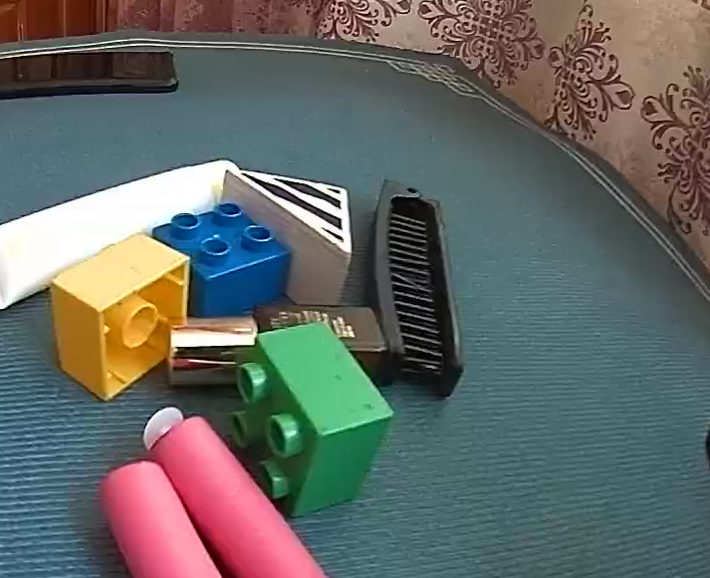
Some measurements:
Could you estimate how far point x=161, y=386 is from the camera? No need to be exact.
=> 16 centimetres
Quick sanity check: point x=423, y=276 more than 12 centimetres out from the camera?
=> yep
Out of point x=42, y=554 and point x=426, y=20, which one is the farther away?
=> point x=426, y=20
Which is more close to camera, point x=346, y=524 or point x=164, y=494?
=> point x=164, y=494
What distance separates point x=423, y=276 from point x=426, y=20? No need to be exact.
=> 46 centimetres
Point x=282, y=502 closer than 20 centimetres to the lens?
=> yep
distance from point x=161, y=386 to point x=346, y=524? No need to be exact.
=> 6 centimetres
